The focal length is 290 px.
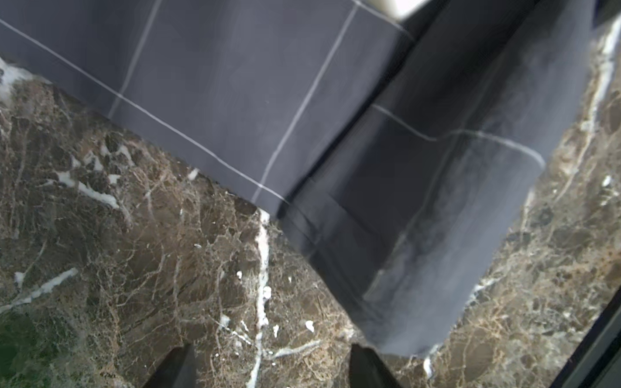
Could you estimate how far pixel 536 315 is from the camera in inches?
7.78

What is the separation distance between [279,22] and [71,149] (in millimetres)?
134

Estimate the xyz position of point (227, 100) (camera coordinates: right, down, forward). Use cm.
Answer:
(-4.3, -4.5, 14.6)

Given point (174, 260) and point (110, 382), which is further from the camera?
point (110, 382)

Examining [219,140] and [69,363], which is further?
[69,363]

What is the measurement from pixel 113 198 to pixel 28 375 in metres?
0.157

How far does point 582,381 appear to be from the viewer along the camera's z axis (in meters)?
0.210

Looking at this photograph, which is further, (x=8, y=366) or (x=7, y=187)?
(x=8, y=366)

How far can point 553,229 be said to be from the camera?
0.182 metres

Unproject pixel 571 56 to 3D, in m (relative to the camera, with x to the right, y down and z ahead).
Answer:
(0.078, -0.039, 0.099)

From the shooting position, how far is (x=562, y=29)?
99mm

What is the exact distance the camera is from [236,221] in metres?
0.170

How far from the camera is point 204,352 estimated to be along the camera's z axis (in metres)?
0.194

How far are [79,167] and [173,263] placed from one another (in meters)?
0.076

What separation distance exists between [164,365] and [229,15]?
13.3 centimetres

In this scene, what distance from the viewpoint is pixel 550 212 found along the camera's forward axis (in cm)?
17.9

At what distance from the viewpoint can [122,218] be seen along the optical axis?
16.6 cm
